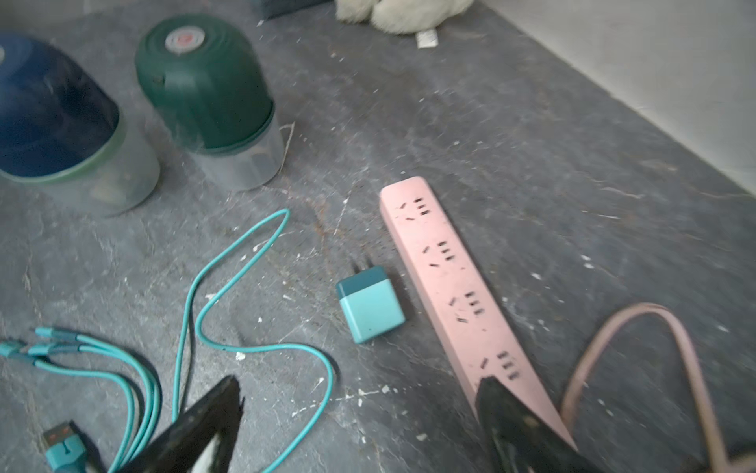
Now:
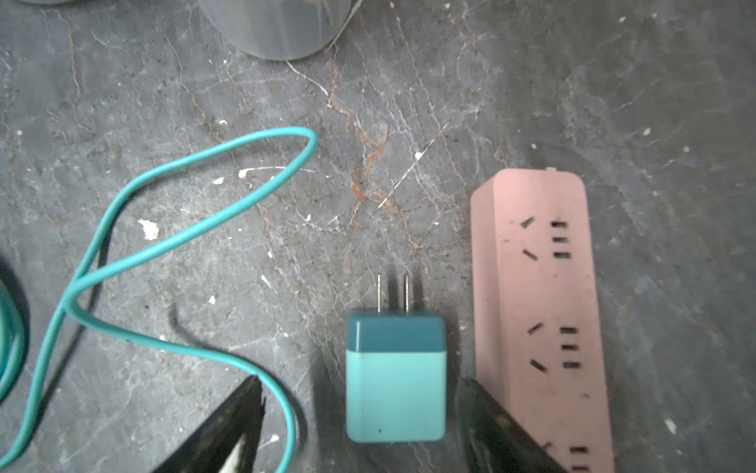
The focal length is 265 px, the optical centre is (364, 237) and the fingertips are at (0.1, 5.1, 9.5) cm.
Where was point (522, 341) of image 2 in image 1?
[421, 257]
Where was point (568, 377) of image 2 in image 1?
[451, 264]
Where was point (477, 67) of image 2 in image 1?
[359, 149]
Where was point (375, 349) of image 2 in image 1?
[353, 291]
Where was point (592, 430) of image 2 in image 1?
[473, 283]
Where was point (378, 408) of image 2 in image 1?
[364, 318]
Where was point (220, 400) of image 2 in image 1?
[282, 372]
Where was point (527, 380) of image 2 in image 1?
[430, 274]
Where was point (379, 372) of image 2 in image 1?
[358, 299]
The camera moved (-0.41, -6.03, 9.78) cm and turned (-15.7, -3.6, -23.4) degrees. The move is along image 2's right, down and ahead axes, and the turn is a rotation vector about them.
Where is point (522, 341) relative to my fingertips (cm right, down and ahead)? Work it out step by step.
Match in image 1: (421, 257)
Lens distortion: small
Without the rotation = (421, 257) rotated by (15.7, 3.6, 23.4) degrees = (441, 211)
Shift in y = 211 - 341 = -130 px
Pixels from centre = 211 - 237 = -26 px
Depth = (focal length × move down - pixels from centre × move ahead) / shift = (265 × (-6.03) - (-26) × 9.78) / (-130) = (-1597.95 - (-254.28)) / (-130) = -1343.67 / (-130) = 10.3 cm
Right of the camera ≈ 6.2 cm
Down from the camera ≈ 3.8 cm
From the fingertips = (right, down, depth) - fingertips = (6.2, 3.8, 10.3) - (0.1, 5.1, 9.5) = (6.1, -1.3, 0.8) cm
Between the fingers? no
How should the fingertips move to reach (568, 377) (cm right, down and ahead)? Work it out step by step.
Match in image 1: (451, 264)
Lens distortion: small
Without the rotation = (451, 264) rotated by (15.7, 3.6, 23.4) degrees = (465, 229)
Shift in y = 229 - 377 = -148 px
Pixels from centre = 229 - 237 = -8 px
Depth = (focal length × move down - pixels from centre × move ahead) / shift = (265 × (-6.03) - (-8) × 9.78) / (-148) = (-1597.95 - (-78.24)) / (-148) = -1519.71 / (-148) = 10.3 cm
Right of the camera ≈ 8.0 cm
Down from the camera ≈ 5.1 cm
From the fingertips = (right, down, depth) - fingertips = (8.0, 5.1, 10.3) - (0.1, 5.1, 9.5) = (7.9, 0.0, 0.8) cm
Between the fingers? no
